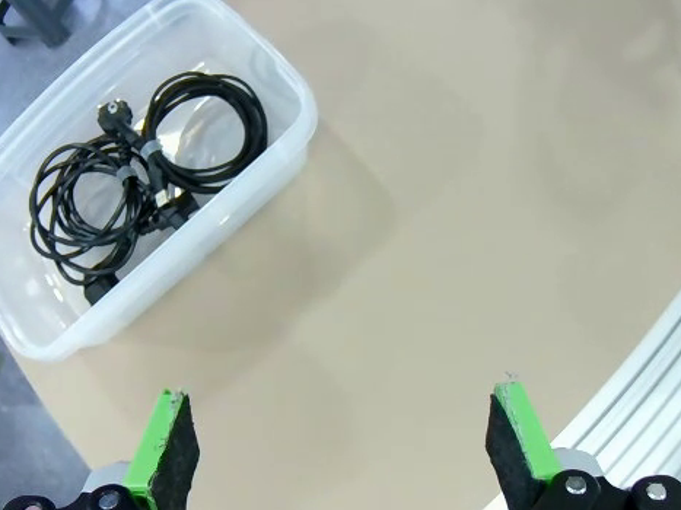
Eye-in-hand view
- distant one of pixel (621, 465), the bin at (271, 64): Pixel (621, 465).
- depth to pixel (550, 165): 0.496 m.
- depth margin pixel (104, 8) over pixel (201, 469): 1.180 m.
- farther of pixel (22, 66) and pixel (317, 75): Pixel (22, 66).
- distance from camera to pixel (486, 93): 0.516 m.
